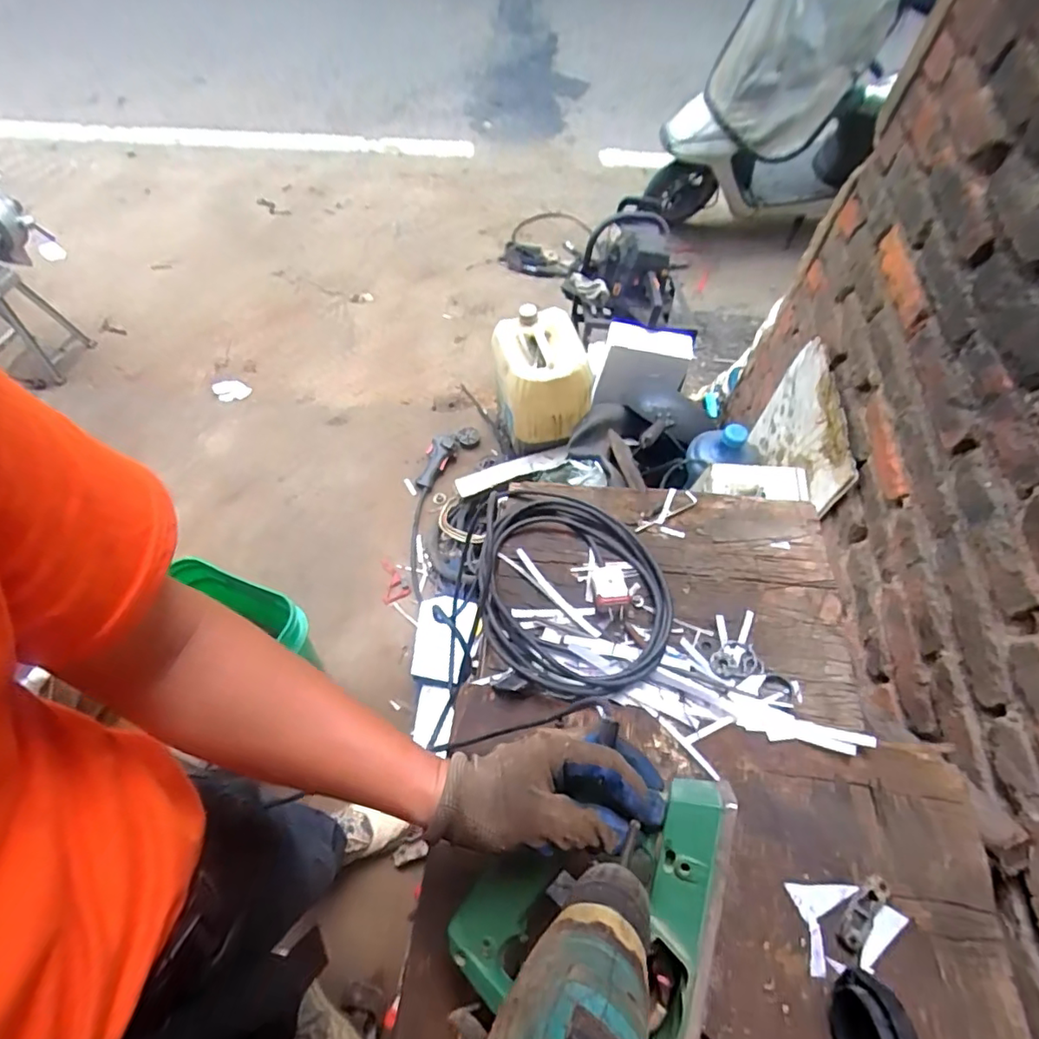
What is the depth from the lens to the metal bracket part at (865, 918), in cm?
46.1
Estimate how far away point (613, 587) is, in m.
0.584
